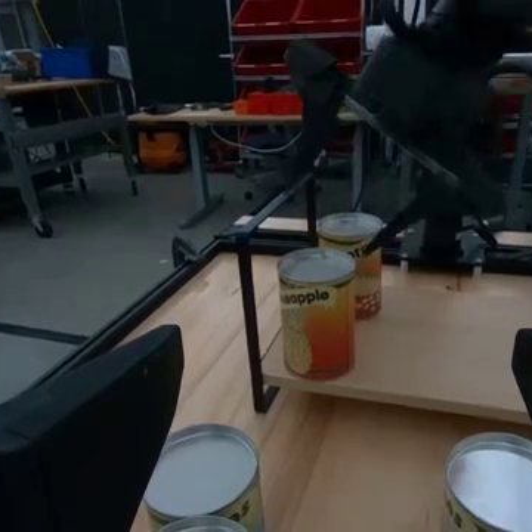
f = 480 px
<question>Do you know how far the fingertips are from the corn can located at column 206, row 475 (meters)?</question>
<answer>0.204 meters</answer>
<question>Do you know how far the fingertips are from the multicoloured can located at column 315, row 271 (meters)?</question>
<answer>0.294 meters</answer>
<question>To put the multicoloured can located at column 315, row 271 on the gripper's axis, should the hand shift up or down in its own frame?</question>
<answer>down</answer>
